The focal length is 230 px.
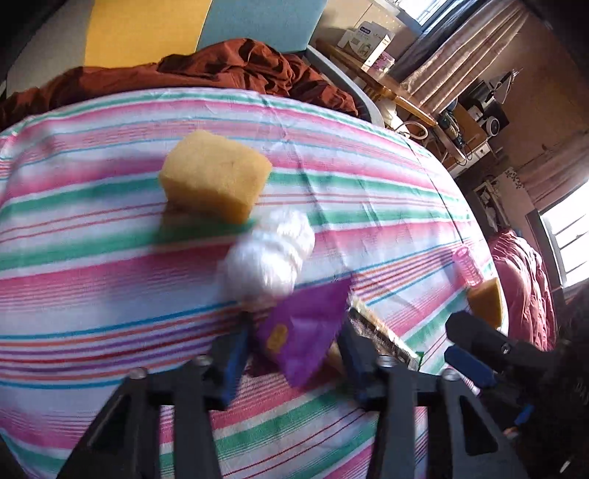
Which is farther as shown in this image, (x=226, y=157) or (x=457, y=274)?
(x=457, y=274)

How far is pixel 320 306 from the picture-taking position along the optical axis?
0.109 meters

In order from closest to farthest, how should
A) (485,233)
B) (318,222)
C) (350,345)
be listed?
(350,345) → (318,222) → (485,233)

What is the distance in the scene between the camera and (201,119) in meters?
0.184

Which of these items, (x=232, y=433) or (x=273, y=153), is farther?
(x=273, y=153)

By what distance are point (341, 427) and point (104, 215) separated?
0.728ft

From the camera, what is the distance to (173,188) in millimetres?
118

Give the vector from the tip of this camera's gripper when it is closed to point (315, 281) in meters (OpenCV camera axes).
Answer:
(0.017, -0.017, 0.037)

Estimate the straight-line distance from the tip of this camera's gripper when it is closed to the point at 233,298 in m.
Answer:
0.038

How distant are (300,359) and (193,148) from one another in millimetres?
139

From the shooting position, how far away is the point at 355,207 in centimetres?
22.6

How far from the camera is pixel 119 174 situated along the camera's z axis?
12.7 centimetres

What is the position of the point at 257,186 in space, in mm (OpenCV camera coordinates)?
(-22, -45, 137)

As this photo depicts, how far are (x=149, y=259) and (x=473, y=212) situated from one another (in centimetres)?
267.1

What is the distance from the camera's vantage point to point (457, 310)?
0.247 m

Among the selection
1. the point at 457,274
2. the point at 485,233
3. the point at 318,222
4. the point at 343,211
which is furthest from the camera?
the point at 485,233

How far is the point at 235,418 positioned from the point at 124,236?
0.132 m

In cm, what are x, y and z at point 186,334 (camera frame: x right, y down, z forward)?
(-6.1, 4.4, 11.4)

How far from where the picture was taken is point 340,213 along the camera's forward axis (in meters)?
0.212

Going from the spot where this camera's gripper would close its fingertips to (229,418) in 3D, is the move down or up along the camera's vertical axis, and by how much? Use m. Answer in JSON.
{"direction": "down", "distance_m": 0.058}

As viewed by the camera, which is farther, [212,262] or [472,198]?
[472,198]

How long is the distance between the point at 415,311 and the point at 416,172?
0.289m

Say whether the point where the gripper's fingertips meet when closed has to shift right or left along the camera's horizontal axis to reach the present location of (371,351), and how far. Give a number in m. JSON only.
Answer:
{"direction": "right", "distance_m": 0.033}

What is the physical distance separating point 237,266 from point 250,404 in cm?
8.3

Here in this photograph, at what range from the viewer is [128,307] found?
4.06 inches

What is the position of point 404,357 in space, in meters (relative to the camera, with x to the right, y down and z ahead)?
(0.086, 0.077, 0.147)

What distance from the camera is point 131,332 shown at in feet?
0.323
